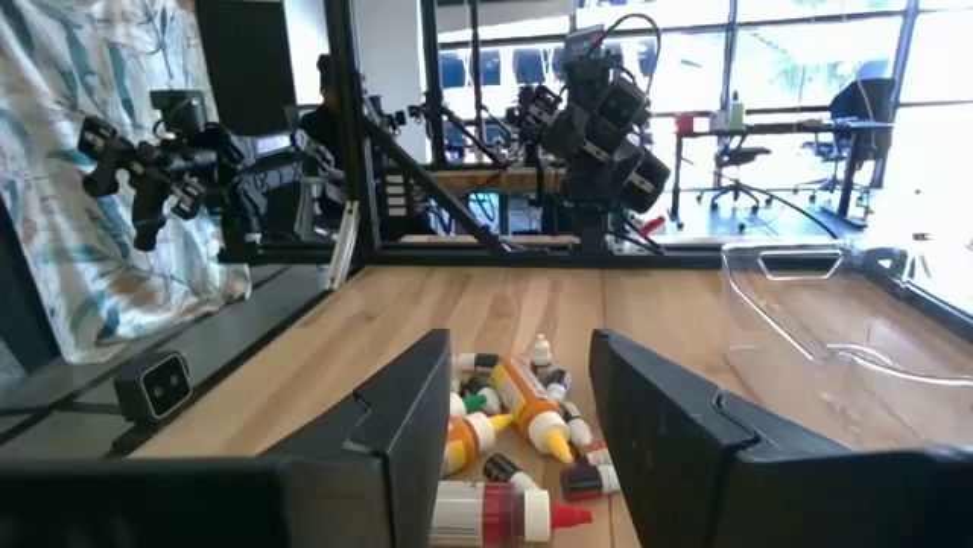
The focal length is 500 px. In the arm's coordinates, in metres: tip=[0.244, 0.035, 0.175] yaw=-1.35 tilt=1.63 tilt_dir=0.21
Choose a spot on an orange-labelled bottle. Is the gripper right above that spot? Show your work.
Orange-labelled bottle: at (535, 410)
Going straight down, the gripper lands: below the picture
Gap right in the picture ≈ 0.015 m
Gap up in the picture ≈ 0.220 m
Picture right, in the arm's axes = (cos(yaw), sin(yaw)) = (cos(-1.35), sin(-1.35)) = (0.219, -0.976)
Picture up, in the arm's axes = (-sin(yaw), cos(yaw)) = (0.976, 0.219)
Move = gap right × picture right + gap up × picture up = 0.015 × (0.219, -0.976) + 0.220 × (0.976, 0.219) = (0.218, 0.034) m
New position = tip + move = (0.244, 0.035) + (0.218, 0.034) = (0.462, 0.069) m
Distance to move = √(0.218² + 0.034²) = 0.221 m
Lined up (within 0.02 m)? 0.221 ≥ 0.02, so no
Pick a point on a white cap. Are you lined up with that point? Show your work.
White cap: at (535, 497)
Going straight down, the gripper lands: below the picture
Gap right in the picture ≈ 0.006 m
Gap up in the picture ≈ 0.136 m
Picture right, in the arm's axes = (cos(yaw), sin(yaw)) = (cos(-1.35), sin(-1.35)) = (0.219, -0.976)
Picture up, in the arm's axes = (-sin(yaw), cos(yaw)) = (0.976, 0.219)
Move = gap right × picture right + gap up × picture up = 0.006 × (0.219, -0.976) + 0.136 × (0.976, 0.219) = (0.134, 0.024) m
New position = tip + move = (0.244, 0.035) + (0.134, 0.024) = (0.378, 0.059) m
Distance to move = √(0.134² + 0.024²) = 0.136 m
Lined up (within 0.02 m)? 0.136 ≥ 0.02, so no
